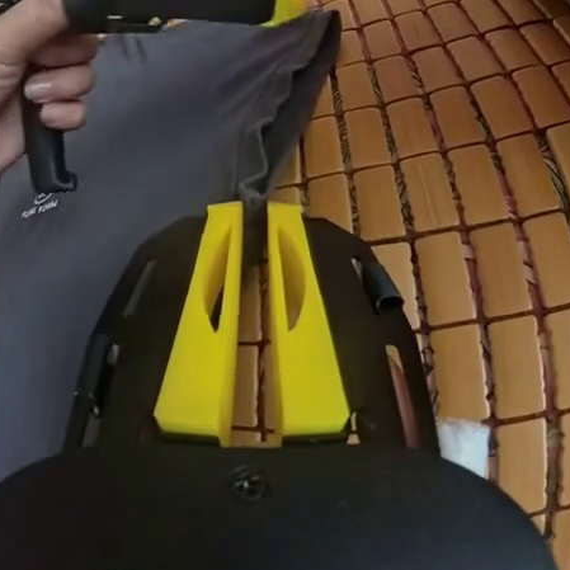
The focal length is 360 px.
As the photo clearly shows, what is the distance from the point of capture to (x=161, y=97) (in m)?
0.24

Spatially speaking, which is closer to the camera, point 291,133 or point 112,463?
point 112,463

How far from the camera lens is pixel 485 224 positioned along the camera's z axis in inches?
5.28

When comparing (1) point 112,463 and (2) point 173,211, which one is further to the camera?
(2) point 173,211

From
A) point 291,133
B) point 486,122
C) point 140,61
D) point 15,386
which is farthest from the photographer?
point 140,61

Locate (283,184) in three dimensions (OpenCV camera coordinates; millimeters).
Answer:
(0, -50, 174)

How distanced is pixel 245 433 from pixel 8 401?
0.673ft

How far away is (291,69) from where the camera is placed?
0.588 ft

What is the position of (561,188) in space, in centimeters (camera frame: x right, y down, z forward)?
(11.8, -3.3, 12.3)

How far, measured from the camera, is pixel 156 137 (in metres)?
0.23

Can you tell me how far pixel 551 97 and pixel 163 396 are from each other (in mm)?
196

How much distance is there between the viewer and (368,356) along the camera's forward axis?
76mm

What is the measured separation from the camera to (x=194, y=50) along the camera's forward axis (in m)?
0.24

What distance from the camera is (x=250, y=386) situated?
6.15 inches

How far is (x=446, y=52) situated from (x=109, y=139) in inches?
10.12

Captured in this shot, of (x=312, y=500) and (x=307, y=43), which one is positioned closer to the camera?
(x=312, y=500)

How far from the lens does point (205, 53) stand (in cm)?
23.2

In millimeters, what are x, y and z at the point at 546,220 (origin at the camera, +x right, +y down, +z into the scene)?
(107, -20, 124)

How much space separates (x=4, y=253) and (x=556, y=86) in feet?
1.45

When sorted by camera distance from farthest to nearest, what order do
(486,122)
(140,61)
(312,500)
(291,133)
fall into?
(140,61) > (291,133) > (486,122) > (312,500)

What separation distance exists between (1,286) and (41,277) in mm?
73

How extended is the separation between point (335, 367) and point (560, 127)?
5.97 inches

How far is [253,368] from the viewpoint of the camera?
157 mm
